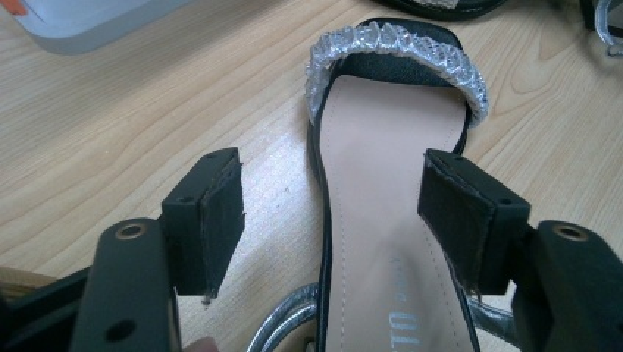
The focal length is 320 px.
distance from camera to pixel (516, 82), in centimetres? Around 21.4 centimetres
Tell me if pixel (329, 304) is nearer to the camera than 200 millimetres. Yes
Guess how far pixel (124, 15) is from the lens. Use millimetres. Around 188 millimetres
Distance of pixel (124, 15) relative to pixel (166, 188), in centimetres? Around 11.4 centimetres
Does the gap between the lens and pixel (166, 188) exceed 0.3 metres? No
